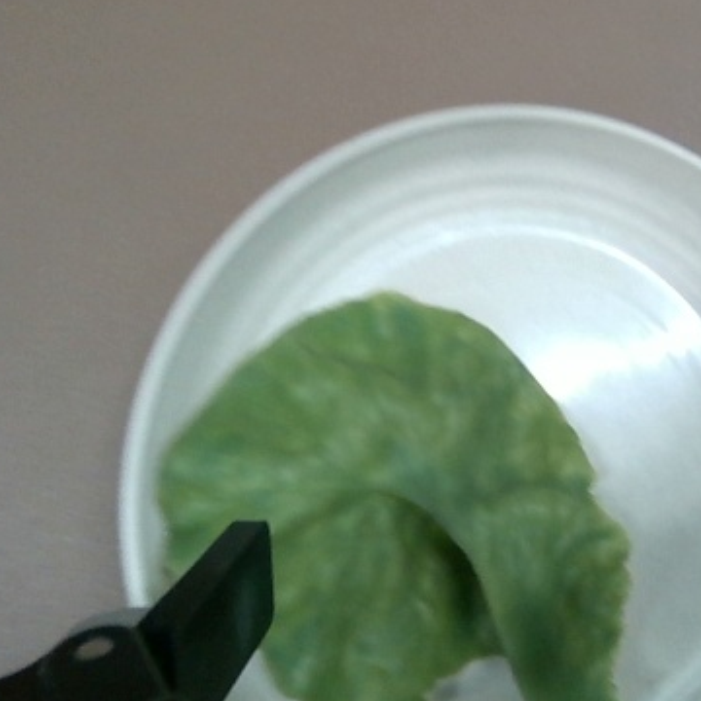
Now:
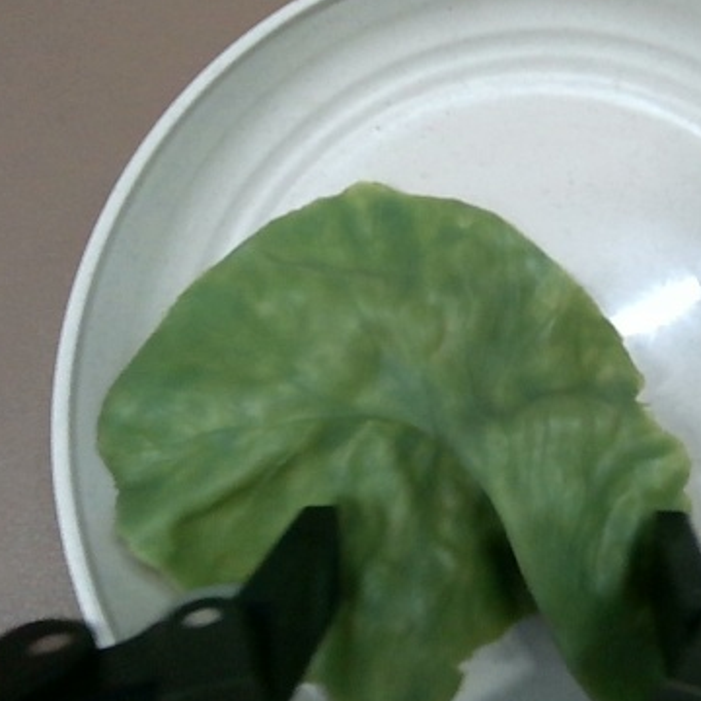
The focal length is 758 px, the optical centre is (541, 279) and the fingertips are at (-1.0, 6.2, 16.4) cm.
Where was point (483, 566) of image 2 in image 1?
[452, 616]
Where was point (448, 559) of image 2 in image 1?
[426, 610]
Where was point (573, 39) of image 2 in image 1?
[565, 190]
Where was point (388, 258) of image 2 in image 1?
[403, 359]
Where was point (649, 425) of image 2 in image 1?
[599, 514]
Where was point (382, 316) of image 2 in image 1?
[397, 410]
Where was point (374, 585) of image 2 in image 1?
[367, 629]
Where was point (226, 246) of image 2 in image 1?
[268, 332]
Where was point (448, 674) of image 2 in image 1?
out of view
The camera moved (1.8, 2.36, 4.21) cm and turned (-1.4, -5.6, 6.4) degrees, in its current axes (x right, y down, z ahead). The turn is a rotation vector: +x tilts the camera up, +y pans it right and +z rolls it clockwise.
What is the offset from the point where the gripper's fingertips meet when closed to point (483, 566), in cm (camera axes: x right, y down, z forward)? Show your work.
Match in image 1: (452, 616)
Lens distortion: small
Without the rotation = (452, 616) rotated by (1.4, 5.6, -6.4) degrees = (563, 596)
Parallax in x = 563 − 483 = 80 px
Pixels from centre = 563 − 541 = 22 px
Depth = (focal length × move right − pixels from centre × move ahead) / parallax = (758 × 1.8 − 22 × 4.21) / 80 = (1364.4 − 92.62) / 80 = 1271.78 / 80 = 15.9 cm
Right of the camera = (x − centre x) × depth / focal length = (483 − 541) × 15.9 / 758 = -1.2 cm
Down from the camera = (y − centre y) × depth / focal length = (566 − 279) × 15.9 / 758 = 6.0 cm
From the fingertips = (right, down, depth) − fingertips = (-1.2, 6.0, 15.9) − (-1.0, 6.2, 16.4) = (-0.2, -0.2, -0.5) cm
Between the fingers? yes
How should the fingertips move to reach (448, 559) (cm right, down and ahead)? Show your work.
Match in image 1: (426, 610)
Lens distortion: small
Without the rotation = (426, 610) rotated by (1.4, 5.6, -6.4) degrees = (537, 592)
Parallax in x = 537 − 448 = 89 px
Pixels from centre = 537 − 541 = -4 px
Depth = (focal length × move right − pixels from centre × move ahead) / parallax = (758 × 1.8 − (-4) × 4.21) / 89 = (1364.4 − (-16.84)) / 89 = 1381.24 / 89 = 15.5 cm
Right of the camera = (x − centre x) × depth / focal length = (448 − 541) × 15.5 / 758 = -1.9 cm
Down from the camera = (y − centre y) × depth / focal length = (559 − 279) × 15.5 / 758 = 5.7 cm
From the fingertips = (right, down, depth) − fingertips = (-1.9, 5.7, 15.5) − (-1.0, 6.2, 16.4) = (-0.9, -0.5, -0.9) cm
Between the fingers? yes
